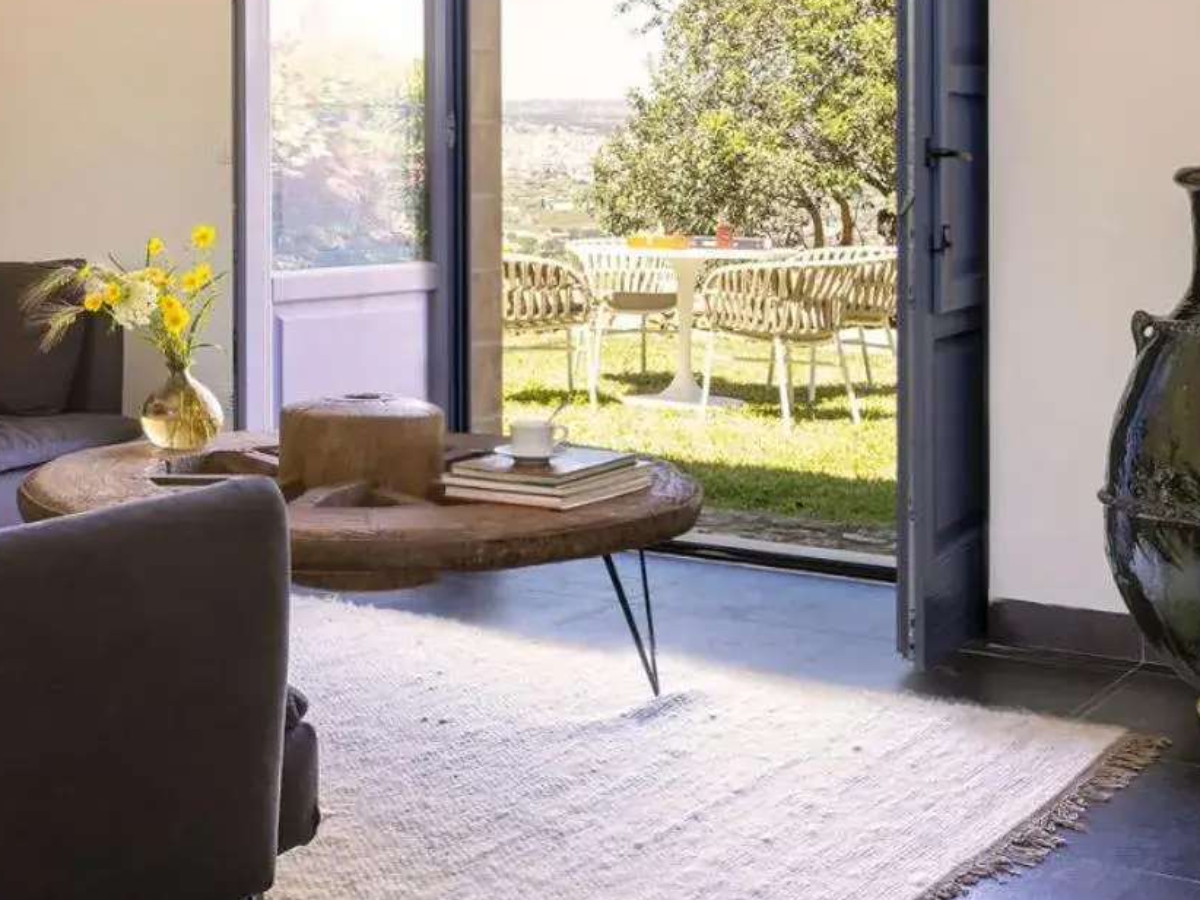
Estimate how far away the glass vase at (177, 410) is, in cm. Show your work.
Edge pixels: (207, 386), (154, 447)
True size ≈ 17.0 cm
Apparent size = sqrt((207 - 154)^2 + (447 - 386)^2) = 81 px
Focal length ≈ 2100 px
Depth = focal length * true size / apparent size = 2100 * 17.0 / 81 = 440.7 cm
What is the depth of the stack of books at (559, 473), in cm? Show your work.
Edge pixels: (440, 477), (651, 477)
True size ≈ 39.2 cm
Apparent size = 651 - 440 = 211 px
Depth = focal length * true size / apparent size = 2100 * 39.2 / 211 = 390.1 cm
